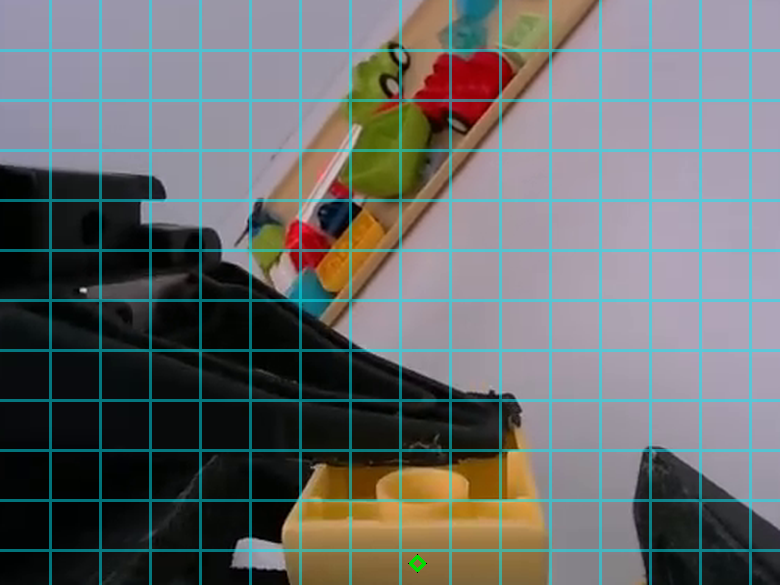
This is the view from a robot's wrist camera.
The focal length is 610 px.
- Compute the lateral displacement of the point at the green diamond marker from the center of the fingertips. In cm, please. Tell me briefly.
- From here, 0.2 centimeters left.
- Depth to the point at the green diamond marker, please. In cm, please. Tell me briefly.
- Roughly 7.2 centimeters from the viewpoint.
